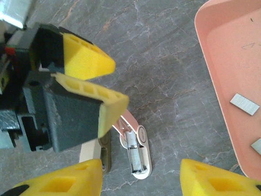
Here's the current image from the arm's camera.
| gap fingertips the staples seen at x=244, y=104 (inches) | 5.5 |
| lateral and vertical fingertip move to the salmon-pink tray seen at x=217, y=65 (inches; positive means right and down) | [+3.5, -1.0] |
